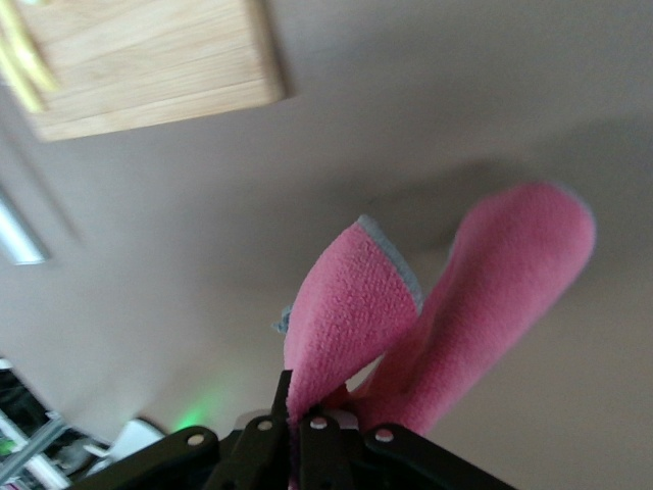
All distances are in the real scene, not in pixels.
measured distance the point at x=171, y=119 to the point at x=546, y=248: 305mm.
the point at x=591, y=15 camera range: 199mm.
camera depth of the point at x=546, y=248: 185mm.
the point at x=43, y=374 camera depth: 1031mm.
camera range gap the point at x=245, y=300 over the point at x=171, y=119: 116mm.
